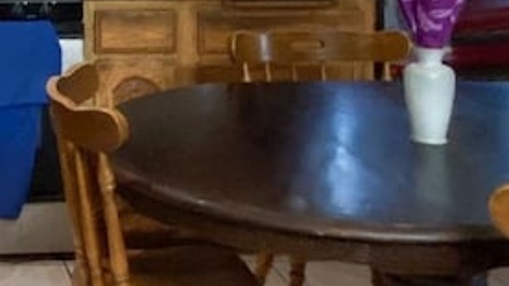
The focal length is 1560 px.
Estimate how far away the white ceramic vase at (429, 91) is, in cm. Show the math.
Edge pixels: (429, 48), (429, 146)
Physical span ~ 17.8 cm
Span in the image = 146 - 48 = 98 px
Distance from the camera = focal length * physical span / span in the image = 1560 * 17.8 / 98 = 283.3 cm
